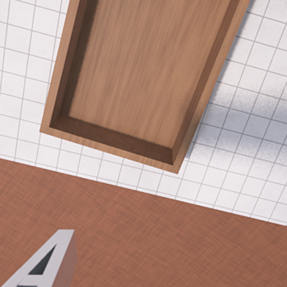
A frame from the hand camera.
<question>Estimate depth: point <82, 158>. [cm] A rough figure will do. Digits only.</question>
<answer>24</answer>
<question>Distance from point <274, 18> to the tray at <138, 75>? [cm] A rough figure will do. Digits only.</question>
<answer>8</answer>
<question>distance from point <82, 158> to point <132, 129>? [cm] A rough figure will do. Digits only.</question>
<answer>4</answer>
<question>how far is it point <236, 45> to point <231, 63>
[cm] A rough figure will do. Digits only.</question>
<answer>1</answer>
